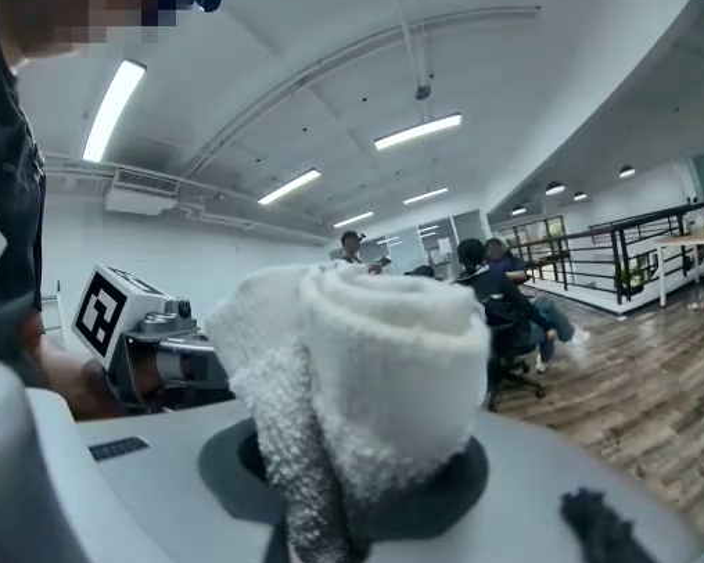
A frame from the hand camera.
| the point at [405, 243] to the point at [492, 115] depth separation | 2.9 m. |
| far object the point at [394, 126] vs the point at [373, 113] | The point at [394, 126]. |
| distance camera to the point at [496, 368] | 1.3 m. |
| the point at [216, 233] vs the point at [166, 240] nearer | The point at [166, 240]. |
